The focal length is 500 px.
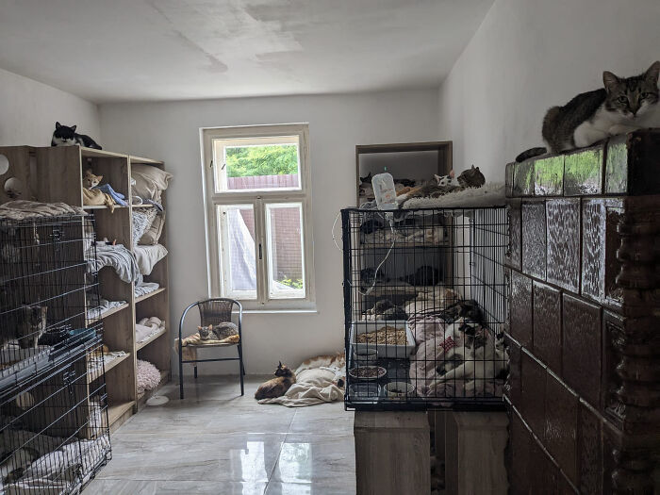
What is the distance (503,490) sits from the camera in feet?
5.32

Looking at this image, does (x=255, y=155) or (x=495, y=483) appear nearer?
(x=495, y=483)

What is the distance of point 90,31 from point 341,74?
68.0 inches

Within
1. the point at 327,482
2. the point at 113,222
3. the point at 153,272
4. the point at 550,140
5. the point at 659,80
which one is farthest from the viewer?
the point at 153,272

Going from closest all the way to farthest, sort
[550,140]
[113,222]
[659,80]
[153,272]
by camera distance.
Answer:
[659,80] → [550,140] → [113,222] → [153,272]

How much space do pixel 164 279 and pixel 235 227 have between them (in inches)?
31.3

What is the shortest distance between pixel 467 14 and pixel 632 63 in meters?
1.53

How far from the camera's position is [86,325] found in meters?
3.26

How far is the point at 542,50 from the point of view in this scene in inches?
72.2

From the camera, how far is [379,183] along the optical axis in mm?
2156

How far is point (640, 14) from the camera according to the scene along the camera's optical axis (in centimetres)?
118

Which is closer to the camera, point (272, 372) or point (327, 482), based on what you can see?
point (327, 482)

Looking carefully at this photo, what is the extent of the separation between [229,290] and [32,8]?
293 cm

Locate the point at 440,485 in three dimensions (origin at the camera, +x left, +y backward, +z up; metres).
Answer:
(-0.47, -2.12, -1.01)

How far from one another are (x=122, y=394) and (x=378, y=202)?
2866 millimetres

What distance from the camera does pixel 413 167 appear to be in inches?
169

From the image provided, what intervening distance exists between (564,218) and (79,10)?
7.78 feet

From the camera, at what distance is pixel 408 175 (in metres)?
4.32

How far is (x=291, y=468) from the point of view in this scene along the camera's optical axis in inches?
116

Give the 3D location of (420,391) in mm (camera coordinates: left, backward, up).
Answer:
(-331, -1842, -530)

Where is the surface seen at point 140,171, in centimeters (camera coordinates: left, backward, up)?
(161, -425, 65)

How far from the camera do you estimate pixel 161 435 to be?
3490mm

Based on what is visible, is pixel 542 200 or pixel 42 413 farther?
pixel 42 413
